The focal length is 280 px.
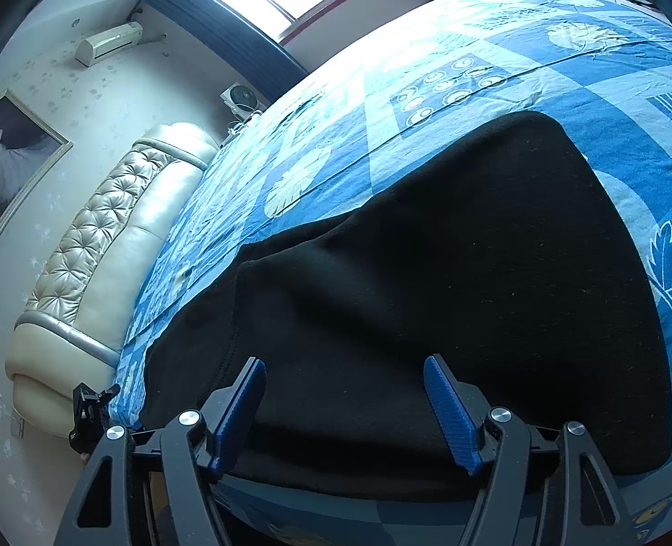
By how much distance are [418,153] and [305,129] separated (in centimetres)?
37.3

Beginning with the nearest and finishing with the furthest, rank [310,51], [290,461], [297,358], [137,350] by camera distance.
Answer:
[290,461] → [297,358] → [137,350] → [310,51]

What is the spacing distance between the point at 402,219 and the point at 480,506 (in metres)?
0.136

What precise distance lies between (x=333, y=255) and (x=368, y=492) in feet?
0.461

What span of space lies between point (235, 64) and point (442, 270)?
325.7cm

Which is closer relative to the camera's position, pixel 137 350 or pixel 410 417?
pixel 410 417

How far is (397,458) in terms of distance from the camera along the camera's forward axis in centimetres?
10.1

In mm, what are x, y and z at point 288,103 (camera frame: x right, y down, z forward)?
(-189, -669, 942)

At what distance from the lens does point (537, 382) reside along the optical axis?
0.080 metres

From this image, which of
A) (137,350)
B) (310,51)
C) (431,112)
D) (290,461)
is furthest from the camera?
(310,51)

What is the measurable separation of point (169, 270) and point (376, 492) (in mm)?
877

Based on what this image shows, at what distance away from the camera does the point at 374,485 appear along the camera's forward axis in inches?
3.97

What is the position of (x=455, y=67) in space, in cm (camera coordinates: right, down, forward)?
(15.1, -27.2, 26.6)

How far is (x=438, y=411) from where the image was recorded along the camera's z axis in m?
0.084

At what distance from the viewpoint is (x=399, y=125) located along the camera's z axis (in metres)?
0.266

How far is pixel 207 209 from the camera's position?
2.649ft

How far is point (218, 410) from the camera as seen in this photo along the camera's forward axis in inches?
2.96

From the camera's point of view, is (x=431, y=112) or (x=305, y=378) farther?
(x=431, y=112)

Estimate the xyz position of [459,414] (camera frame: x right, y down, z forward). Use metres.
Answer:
(0.036, 0.041, 0.068)

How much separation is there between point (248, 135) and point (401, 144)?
115.5 cm

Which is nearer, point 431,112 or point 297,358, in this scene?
point 297,358

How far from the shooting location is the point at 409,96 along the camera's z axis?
296 mm

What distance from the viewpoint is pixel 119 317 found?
2.964 ft
